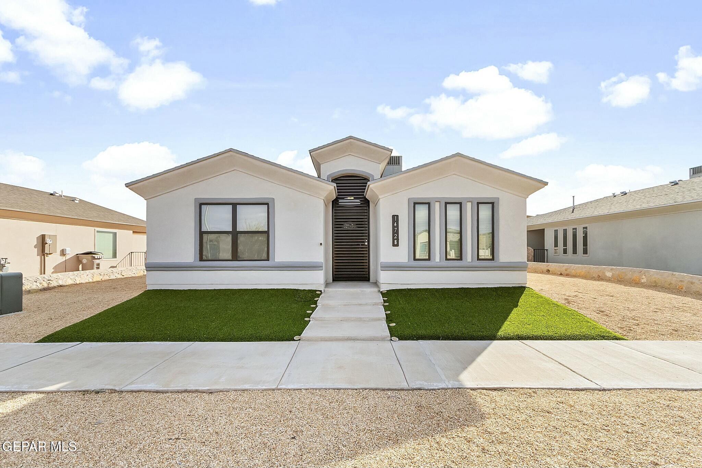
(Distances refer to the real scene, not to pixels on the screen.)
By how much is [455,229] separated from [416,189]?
1686 millimetres

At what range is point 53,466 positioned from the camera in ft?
9.05

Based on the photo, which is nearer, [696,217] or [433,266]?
[433,266]

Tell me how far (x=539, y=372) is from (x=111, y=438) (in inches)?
205

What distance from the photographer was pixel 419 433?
322 cm

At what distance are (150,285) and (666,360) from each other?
12047mm

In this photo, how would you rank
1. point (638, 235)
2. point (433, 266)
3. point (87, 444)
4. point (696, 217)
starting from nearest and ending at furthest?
1. point (87, 444)
2. point (433, 266)
3. point (696, 217)
4. point (638, 235)

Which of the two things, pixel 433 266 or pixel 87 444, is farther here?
pixel 433 266

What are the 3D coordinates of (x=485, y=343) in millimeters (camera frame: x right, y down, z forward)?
(2455, 1995, 5992)

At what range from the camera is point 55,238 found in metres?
16.1

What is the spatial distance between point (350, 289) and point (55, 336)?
674cm

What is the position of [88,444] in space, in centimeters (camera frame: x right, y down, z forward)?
(-244, 196, 305)

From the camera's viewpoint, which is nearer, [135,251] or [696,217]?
[696,217]

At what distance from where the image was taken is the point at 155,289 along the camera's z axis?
32.6 ft

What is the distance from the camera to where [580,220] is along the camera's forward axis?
1812 centimetres

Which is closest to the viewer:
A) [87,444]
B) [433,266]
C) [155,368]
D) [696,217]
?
[87,444]

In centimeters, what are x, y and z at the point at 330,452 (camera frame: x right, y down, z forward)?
(-18, 194, 292)

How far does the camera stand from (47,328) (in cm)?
708

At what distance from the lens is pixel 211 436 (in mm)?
3166

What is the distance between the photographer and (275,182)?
9992 millimetres

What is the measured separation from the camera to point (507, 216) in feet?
32.9

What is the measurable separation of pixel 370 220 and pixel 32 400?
9.06 m

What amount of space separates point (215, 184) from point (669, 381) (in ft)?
35.0
